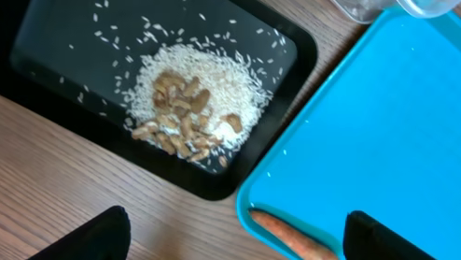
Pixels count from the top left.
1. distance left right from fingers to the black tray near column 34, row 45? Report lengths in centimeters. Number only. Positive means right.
-20.1
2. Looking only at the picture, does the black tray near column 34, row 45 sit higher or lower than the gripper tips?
higher
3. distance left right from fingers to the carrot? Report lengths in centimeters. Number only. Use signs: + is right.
8.5
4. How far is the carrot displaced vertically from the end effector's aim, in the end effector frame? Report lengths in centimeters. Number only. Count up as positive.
-21.4
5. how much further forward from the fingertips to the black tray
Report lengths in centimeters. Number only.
22.6
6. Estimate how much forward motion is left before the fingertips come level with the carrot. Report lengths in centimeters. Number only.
16.6
